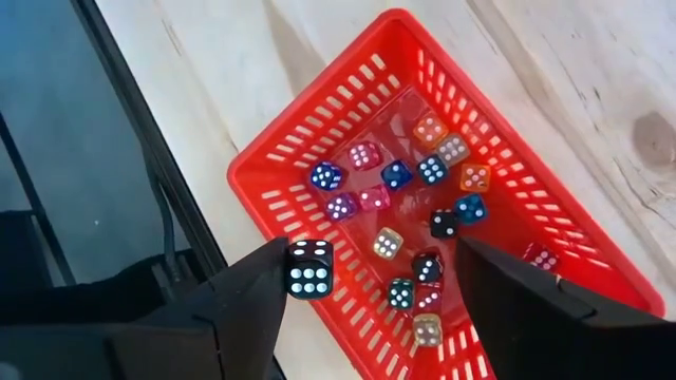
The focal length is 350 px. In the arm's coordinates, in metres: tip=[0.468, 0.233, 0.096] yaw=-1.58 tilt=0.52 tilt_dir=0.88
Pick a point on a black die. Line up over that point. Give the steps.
Black die: pixel (307, 268)
Where the gripper would land: (427, 218)
Gap right in the picture ≈ -0.016 m
Gap up in the picture ≈ -0.004 m
Picture right, in the arm's axes = (cos(yaw), sin(yaw)) = (cos(-1.58), sin(-1.58)) = (-0.009, -1.000)
Picture up, in the arm's axes = (-sin(yaw), cos(yaw)) = (1.000, -0.009)
Move = gap right × picture right + gap up × picture up = -0.016 × (-0.009, -1.000) + (-0.004) × (1.000, -0.009) = (-0.004, 0.016) m
Goal = tip + move = (0.468, 0.233) + (-0.004, 0.016) = (0.464, 0.249) m
Length of the move = √((-0.004)² + 0.016²) = 0.016 m
Lined up before the move (within 0.02 m)? 0.016 < 0.02, so yes
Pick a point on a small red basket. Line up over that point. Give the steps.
Small red basket: pixel (349, 137)
Where the gripper would land: (427, 218)
Gap right in the picture ≈ -0.047 m
Gap up in the picture ≈ 0.046 m
Picture right, in the arm's axes = (cos(yaw), sin(yaw)) = (cos(-1.58), sin(-1.58)) = (-0.009, -1.000)
Picture up, in the arm's axes = (-sin(yaw), cos(yaw)) = (1.000, -0.009)
Move = gap right × picture right + gap up × picture up = -0.047 × (-0.009, -1.000) + 0.046 × (1.000, -0.009) = (0.046, 0.047) m
Goal = tip + move = (0.468, 0.233) + (0.046, 0.047) = (0.514, 0.280) m
Length of the move = √(0.046² + 0.047²) = 0.066 m
Lined up before the move (within 0.02 m)? 0.066 ≥ 0.02, so no
